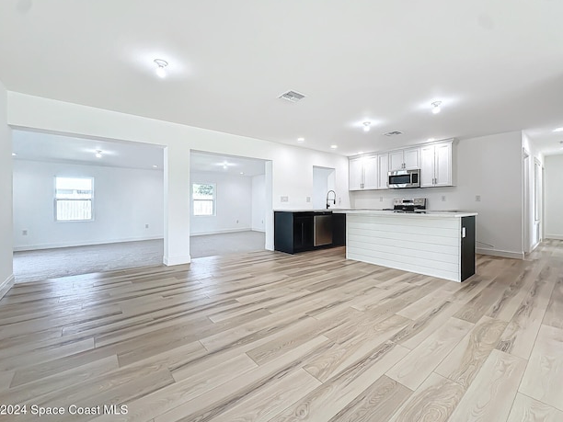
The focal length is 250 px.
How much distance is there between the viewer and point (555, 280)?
3.55 m

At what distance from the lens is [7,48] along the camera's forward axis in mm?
2357

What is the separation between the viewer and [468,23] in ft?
6.43

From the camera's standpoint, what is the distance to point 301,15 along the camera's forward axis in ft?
6.26

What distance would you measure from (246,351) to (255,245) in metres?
5.13

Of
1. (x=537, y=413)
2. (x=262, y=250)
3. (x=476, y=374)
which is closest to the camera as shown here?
(x=537, y=413)

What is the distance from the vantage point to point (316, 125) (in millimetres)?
4608

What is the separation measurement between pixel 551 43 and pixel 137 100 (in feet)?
15.2

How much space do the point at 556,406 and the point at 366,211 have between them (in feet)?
10.9

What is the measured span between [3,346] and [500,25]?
15.3 feet

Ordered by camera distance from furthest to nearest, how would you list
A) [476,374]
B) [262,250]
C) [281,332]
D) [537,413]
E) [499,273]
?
[262,250], [499,273], [281,332], [476,374], [537,413]

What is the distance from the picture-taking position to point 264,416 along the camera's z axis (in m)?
1.31

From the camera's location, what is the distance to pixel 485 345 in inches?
76.7

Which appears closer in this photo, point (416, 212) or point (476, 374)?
point (476, 374)

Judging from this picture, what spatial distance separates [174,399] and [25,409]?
78cm

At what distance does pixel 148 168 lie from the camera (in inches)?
337

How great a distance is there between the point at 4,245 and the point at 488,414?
4985mm

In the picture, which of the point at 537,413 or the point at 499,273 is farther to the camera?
the point at 499,273

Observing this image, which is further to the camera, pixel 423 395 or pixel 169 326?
pixel 169 326

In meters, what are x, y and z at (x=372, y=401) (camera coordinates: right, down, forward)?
(0.51, 1.06, 1.40)

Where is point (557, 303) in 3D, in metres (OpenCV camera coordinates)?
(3.02, 1.02, 2.73)

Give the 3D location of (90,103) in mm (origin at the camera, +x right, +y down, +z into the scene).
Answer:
(-2759, -1560, 3645)

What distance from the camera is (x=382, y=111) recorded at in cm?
389
